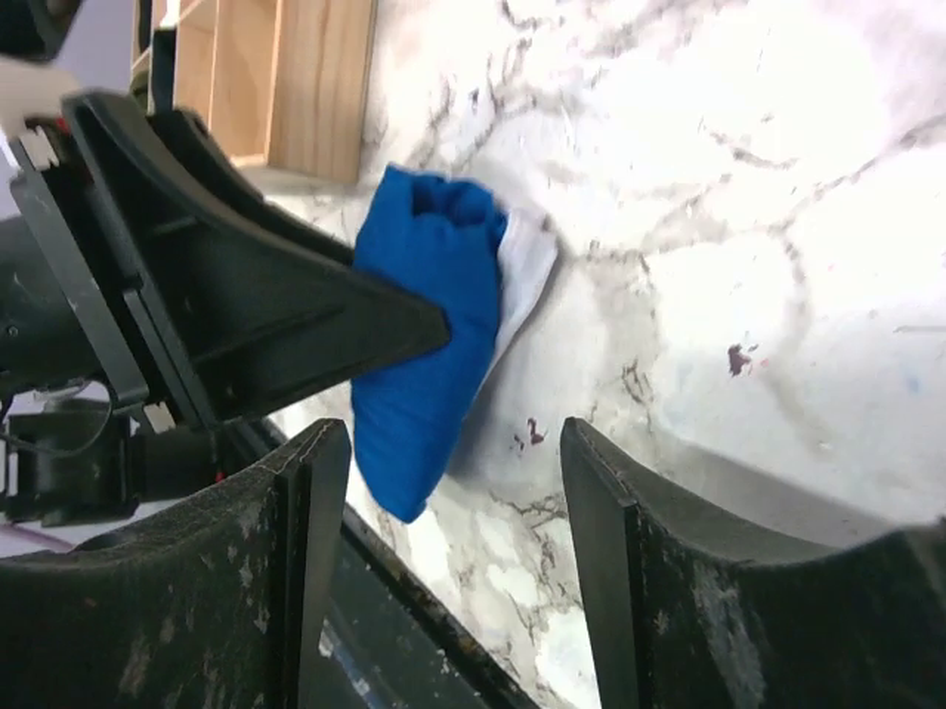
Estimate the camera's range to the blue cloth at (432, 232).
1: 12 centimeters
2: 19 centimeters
2
